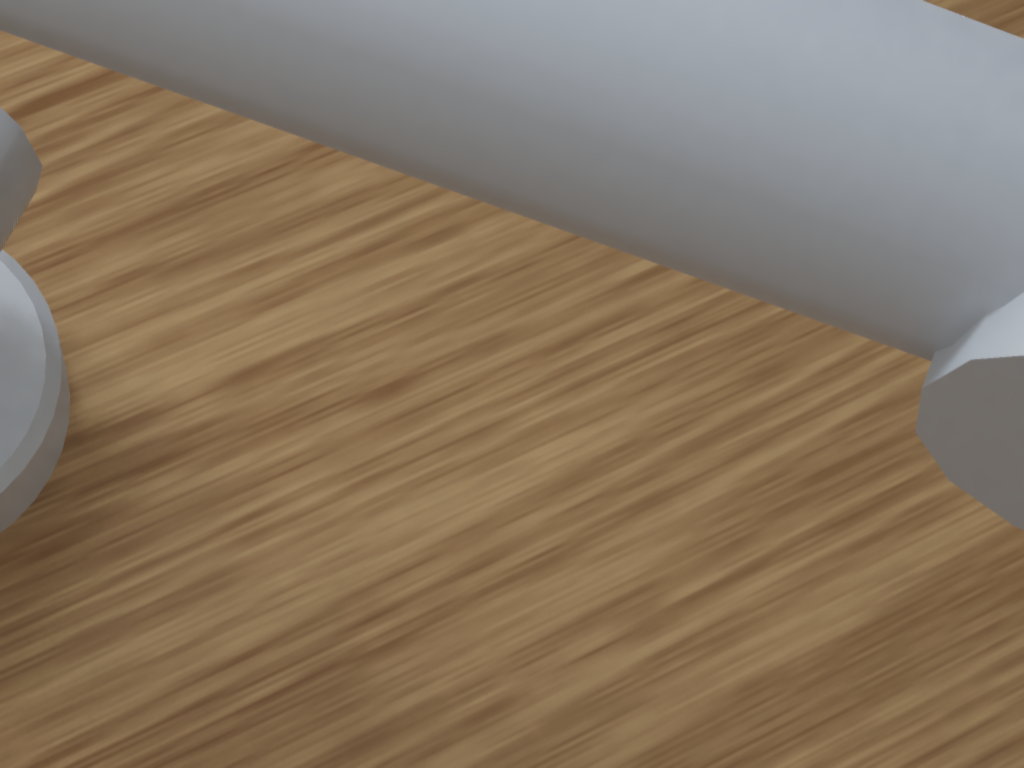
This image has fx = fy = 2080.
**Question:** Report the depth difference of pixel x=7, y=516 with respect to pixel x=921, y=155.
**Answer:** 254 millimetres

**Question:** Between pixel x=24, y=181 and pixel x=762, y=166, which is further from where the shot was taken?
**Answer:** pixel x=24, y=181

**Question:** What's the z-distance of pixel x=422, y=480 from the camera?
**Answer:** 622 millimetres

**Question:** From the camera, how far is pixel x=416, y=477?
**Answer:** 622 millimetres

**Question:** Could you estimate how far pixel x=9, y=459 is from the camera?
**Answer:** 575 millimetres

